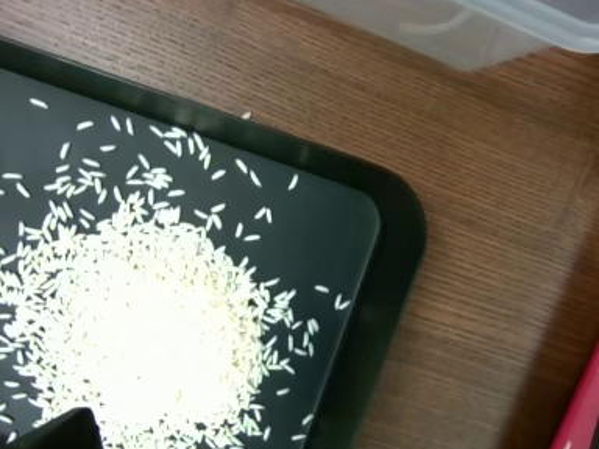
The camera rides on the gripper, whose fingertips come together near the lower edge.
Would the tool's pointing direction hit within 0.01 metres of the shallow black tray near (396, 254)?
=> nope
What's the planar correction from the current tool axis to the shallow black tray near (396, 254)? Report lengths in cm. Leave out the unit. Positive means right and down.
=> [2.0, 2.2]
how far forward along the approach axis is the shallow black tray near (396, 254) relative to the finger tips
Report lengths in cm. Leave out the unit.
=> 12.3
